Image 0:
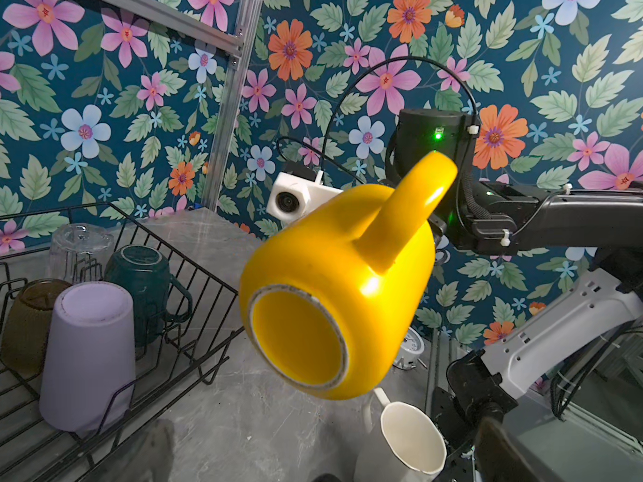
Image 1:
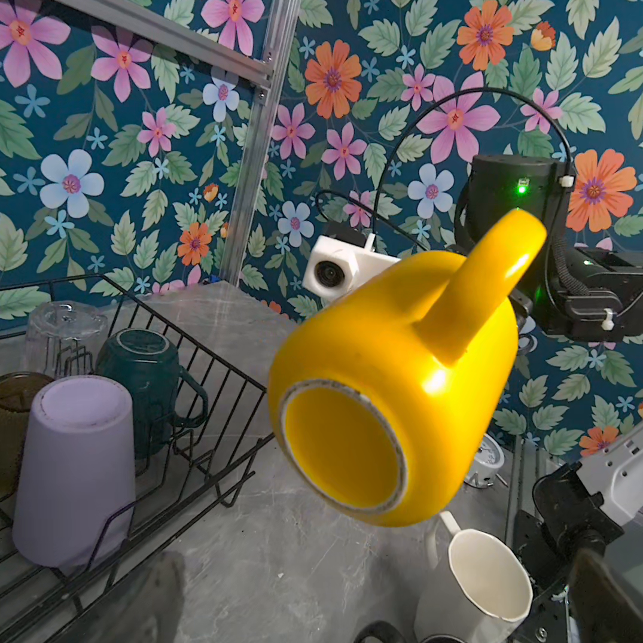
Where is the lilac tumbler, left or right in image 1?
left
